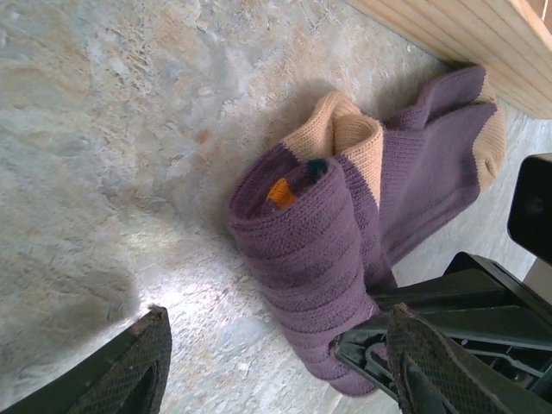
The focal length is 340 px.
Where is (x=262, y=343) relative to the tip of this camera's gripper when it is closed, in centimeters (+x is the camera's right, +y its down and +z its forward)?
(-0.7, 2.4, 4.7)

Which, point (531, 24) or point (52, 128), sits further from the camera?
point (531, 24)

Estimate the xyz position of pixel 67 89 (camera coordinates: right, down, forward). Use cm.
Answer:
(-5.1, -2.9, 8.2)

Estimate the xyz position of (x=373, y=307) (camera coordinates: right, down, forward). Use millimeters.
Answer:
(38, 39, 131)

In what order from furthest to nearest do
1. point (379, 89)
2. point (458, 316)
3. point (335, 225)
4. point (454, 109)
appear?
point (454, 109)
point (379, 89)
point (458, 316)
point (335, 225)

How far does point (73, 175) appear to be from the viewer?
86 mm

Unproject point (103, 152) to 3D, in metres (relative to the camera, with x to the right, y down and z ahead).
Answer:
(-0.046, -0.015, 0.090)

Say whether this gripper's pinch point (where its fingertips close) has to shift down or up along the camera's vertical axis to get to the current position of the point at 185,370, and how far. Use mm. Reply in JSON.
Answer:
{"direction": "down", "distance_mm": 25}

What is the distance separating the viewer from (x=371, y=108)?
159mm

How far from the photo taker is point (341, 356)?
130 mm

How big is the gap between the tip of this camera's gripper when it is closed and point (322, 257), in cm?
2.4

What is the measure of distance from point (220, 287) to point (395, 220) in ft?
0.329

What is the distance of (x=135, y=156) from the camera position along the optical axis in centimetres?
9.5

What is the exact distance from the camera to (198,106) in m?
0.104

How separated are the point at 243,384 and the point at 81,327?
0.073m

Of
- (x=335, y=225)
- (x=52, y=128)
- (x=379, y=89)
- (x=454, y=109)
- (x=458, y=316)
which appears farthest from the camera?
(x=454, y=109)

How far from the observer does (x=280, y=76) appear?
0.400 ft

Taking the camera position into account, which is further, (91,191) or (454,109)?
(454,109)

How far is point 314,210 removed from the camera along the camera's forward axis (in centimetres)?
9.9

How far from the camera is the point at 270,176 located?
0.117 meters

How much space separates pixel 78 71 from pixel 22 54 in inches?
0.44

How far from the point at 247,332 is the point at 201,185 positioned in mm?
64

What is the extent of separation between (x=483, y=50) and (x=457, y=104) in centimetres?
2.8

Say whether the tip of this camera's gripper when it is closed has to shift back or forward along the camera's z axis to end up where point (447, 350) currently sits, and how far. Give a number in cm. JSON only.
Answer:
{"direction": "back", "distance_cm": 2.9}

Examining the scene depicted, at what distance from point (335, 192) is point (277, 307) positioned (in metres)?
0.045

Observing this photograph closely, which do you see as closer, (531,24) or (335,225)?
(335,225)

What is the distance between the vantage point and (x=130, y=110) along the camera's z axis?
0.302 feet
